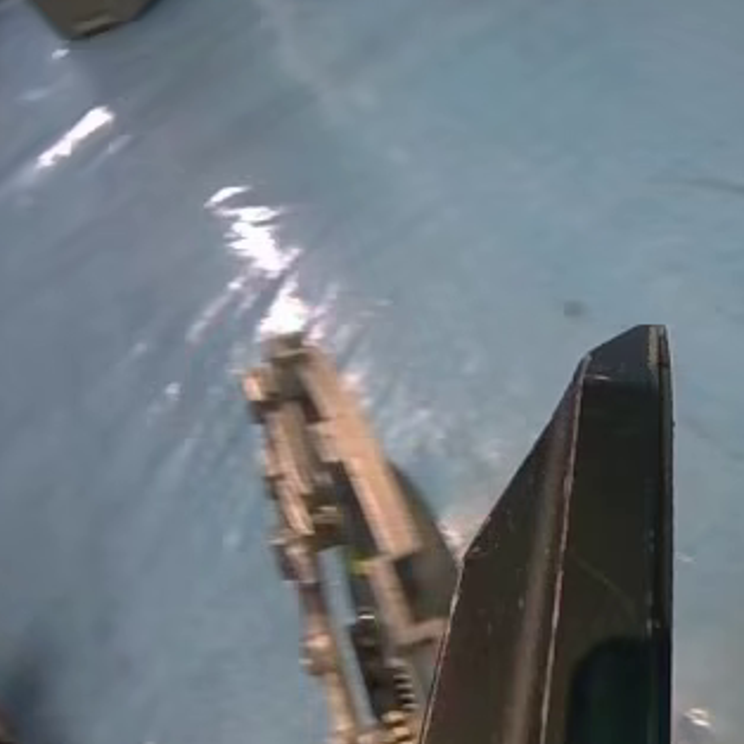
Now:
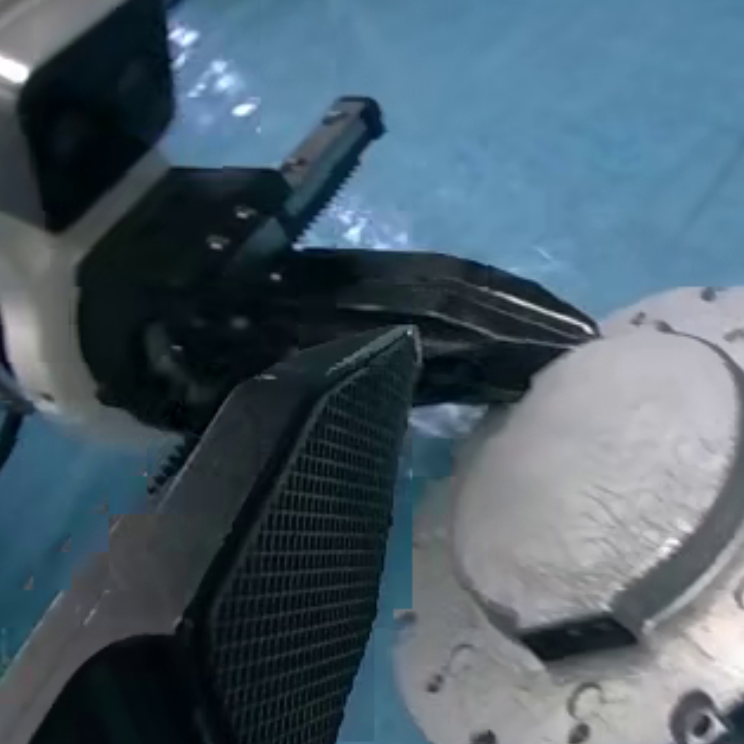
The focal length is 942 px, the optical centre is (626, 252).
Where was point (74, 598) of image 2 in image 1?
on the gripper
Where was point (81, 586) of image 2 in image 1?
on the gripper
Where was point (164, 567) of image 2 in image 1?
on the gripper
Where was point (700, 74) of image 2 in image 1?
[518, 377]
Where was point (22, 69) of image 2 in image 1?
out of view
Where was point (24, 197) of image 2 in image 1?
out of view
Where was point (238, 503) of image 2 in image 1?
on the gripper
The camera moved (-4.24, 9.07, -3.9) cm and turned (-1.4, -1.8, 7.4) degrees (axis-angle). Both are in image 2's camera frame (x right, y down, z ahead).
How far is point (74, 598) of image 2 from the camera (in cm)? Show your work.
Same point in image 1: it moves with the camera, so can't triangulate
Depth by eye ≈ 6.2 cm
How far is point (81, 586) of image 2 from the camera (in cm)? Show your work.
Same point in image 1: it moves with the camera, so can't triangulate
Depth by eye ≈ 6.2 cm
